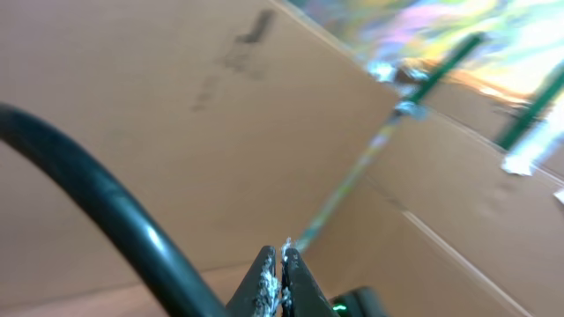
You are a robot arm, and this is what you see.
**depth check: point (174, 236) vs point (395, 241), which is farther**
point (395, 241)

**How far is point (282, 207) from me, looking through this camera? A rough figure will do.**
0.94 meters

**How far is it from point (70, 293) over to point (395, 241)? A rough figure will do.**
0.90 meters

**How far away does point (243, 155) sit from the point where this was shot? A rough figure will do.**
0.70 meters

